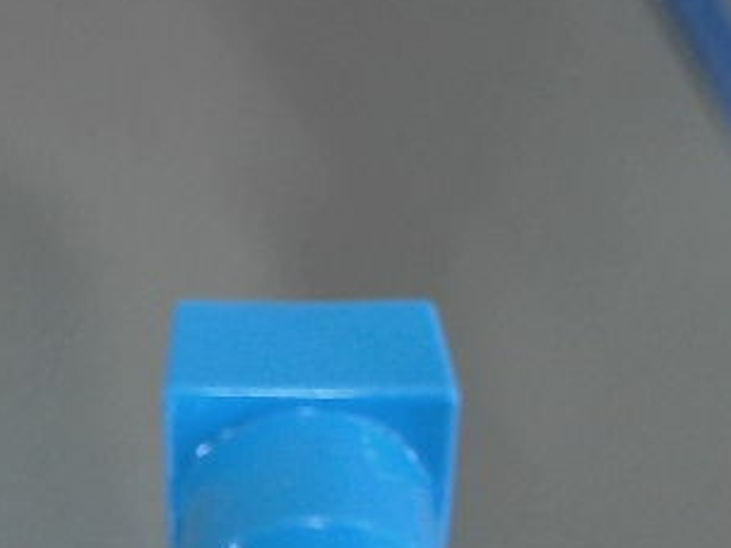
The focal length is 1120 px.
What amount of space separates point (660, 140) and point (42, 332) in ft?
0.396

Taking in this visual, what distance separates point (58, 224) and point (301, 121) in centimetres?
4.8

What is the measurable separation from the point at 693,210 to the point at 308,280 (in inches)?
2.95

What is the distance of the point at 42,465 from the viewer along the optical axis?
0.690 feet

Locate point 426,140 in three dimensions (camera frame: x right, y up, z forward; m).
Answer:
(0.011, 0.025, 0.207)

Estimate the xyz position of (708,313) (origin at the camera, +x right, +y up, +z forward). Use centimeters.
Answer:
(6.6, -0.7, 22.9)

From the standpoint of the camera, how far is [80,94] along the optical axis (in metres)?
0.193

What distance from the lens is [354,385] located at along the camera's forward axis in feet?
0.445

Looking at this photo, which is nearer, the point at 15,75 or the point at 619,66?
the point at 15,75

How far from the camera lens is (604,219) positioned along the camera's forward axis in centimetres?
21.9

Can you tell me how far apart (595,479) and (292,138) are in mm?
91

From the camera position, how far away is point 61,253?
20.0cm

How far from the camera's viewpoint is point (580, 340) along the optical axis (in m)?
0.223

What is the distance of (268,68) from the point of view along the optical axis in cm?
19.8

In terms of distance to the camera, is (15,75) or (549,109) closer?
(15,75)

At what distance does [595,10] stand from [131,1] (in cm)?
8.4

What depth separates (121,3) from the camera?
19.0cm

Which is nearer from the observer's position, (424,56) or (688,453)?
(424,56)

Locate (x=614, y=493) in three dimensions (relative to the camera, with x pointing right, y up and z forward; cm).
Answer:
(4.8, -4.3, 23.3)

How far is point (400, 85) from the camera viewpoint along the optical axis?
203mm

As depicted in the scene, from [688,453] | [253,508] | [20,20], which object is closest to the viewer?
[253,508]

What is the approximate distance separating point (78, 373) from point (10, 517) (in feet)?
0.104

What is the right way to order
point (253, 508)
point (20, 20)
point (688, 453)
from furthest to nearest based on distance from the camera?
point (688, 453)
point (20, 20)
point (253, 508)
